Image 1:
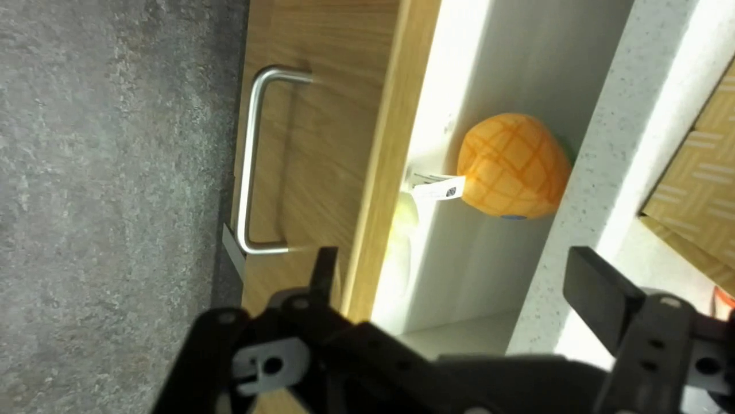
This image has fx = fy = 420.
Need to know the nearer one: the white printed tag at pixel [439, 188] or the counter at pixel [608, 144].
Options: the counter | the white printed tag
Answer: the counter
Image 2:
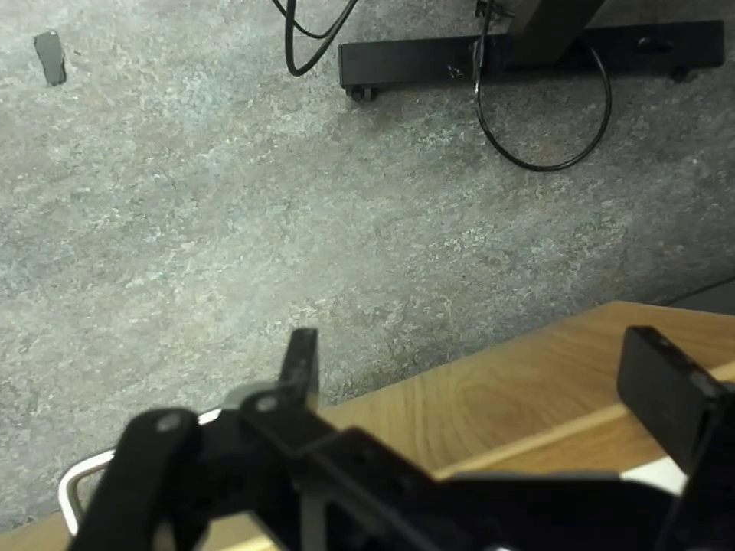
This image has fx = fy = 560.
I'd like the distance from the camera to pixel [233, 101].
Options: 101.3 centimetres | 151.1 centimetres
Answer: 101.3 centimetres
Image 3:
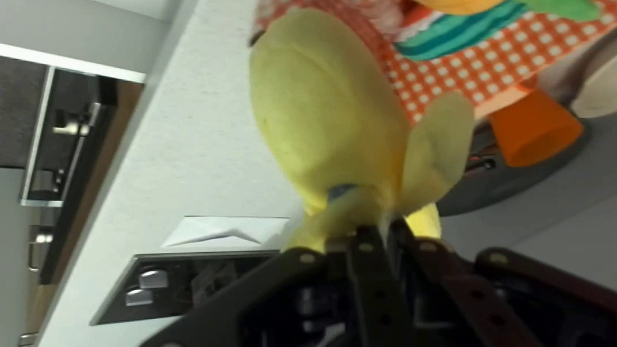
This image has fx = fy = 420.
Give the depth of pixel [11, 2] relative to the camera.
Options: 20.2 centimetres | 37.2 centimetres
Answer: 37.2 centimetres
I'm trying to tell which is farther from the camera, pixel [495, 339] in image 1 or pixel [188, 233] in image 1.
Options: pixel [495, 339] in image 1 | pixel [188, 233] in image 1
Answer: pixel [188, 233] in image 1
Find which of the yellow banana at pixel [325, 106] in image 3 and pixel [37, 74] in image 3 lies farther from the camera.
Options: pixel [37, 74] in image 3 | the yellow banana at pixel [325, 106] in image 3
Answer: pixel [37, 74] in image 3
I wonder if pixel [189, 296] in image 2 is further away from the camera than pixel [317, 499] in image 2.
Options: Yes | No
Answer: Yes
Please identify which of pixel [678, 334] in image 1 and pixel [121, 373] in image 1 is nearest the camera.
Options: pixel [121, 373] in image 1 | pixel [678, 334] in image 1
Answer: pixel [678, 334] in image 1
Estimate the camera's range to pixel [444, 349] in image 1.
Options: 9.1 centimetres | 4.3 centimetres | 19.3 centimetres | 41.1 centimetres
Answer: 41.1 centimetres
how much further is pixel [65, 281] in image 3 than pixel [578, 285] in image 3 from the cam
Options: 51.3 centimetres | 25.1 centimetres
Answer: 51.3 centimetres
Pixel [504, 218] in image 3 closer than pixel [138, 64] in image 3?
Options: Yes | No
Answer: No
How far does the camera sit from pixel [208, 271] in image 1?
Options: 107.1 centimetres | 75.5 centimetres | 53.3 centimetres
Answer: 107.1 centimetres
